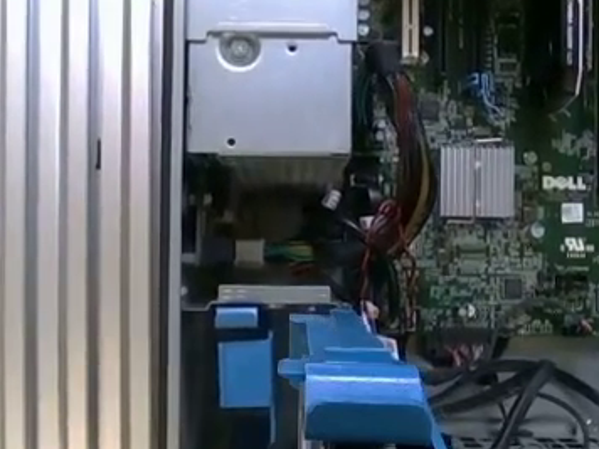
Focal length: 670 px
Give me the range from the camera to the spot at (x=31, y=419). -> Roughly 39.8 cm from the viewpoint.
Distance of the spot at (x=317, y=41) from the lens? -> 25.7 cm from the camera.
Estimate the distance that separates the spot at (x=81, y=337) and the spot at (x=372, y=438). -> Somewhere around 33.9 cm.
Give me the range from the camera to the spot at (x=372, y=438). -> Approximately 10.0 cm.
